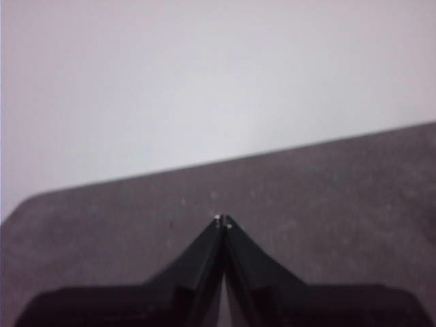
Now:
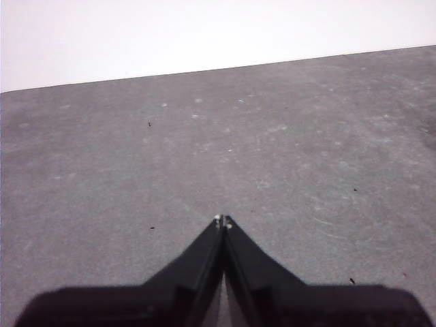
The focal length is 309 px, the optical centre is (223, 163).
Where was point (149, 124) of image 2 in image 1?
[170, 227]
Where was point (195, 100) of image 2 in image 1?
[211, 197]
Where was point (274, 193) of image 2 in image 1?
hidden
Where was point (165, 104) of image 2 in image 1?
[183, 203]
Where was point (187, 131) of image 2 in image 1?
hidden
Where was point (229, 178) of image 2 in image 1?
hidden
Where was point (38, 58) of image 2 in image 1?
[70, 164]
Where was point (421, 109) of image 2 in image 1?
[420, 199]
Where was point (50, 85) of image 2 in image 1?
[79, 186]
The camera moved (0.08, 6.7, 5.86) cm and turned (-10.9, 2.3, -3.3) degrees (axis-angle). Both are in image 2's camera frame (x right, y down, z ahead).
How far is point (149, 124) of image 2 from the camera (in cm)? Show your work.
Same point in image 1: (170, 227)
Lens distortion: small
With the camera's turn undone = (170, 227) rotated by (10.9, -2.3, 3.3) degrees = (156, 164)
Parallax in y = 164 − 124 = 40 px
Pixels from centre = 164 − 163 = 1 px
Depth = (focal length × move down − pixels from centre × move ahead) ÷ parallax = (309 × 6.7 − 1 × 5.86) ÷ 40 = (2070.3 − 5.86) ÷ 40 = 2064.44 ÷ 40 = 51.6 cm
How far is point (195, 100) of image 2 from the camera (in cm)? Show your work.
Same point in image 1: (211, 197)
Lens distortion: small
With the camera's turn undone = (211, 197) rotated by (10.9, -2.3, 3.3) degrees = (198, 137)
Parallax in y = 137 − 100 = 37 px
Pixels from centre = 137 − 163 = -26 px
Depth = (focal length × move down − pixels from centre × move ahead) ÷ parallax = (309 × 6.7 − (-26) × 5.86) ÷ 37 = (2070.3 − (-152.36)) ÷ 37 = 2222.66 ÷ 37 = 60.1 cm
